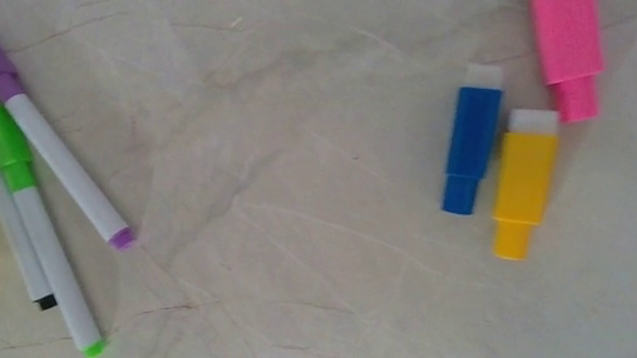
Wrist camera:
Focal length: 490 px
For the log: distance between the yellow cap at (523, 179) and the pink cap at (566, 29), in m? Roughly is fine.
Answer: Around 0.04m.
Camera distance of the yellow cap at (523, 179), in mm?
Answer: About 131mm from the camera.
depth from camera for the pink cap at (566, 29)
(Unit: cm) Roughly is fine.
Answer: 12cm or so.
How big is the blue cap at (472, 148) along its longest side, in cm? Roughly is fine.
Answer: Looks like 4cm.
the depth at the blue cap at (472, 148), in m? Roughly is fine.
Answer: Roughly 0.13m from the viewpoint.
